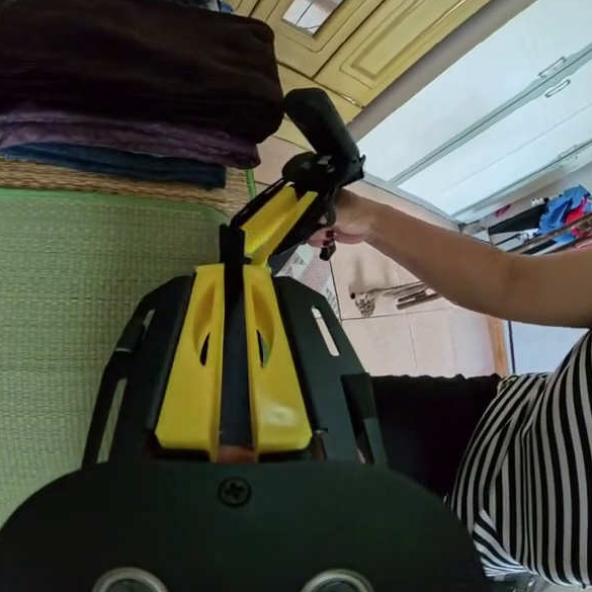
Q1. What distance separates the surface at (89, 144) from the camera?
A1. 28.1 cm, roughly.

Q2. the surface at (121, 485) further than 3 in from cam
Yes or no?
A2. no

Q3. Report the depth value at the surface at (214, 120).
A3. 33.5 cm.

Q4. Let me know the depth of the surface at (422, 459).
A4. The surface at (422, 459) sits about 44.5 cm away.

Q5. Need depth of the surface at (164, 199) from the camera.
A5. Looks like 39.3 cm.

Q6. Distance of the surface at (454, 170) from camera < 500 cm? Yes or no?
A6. yes

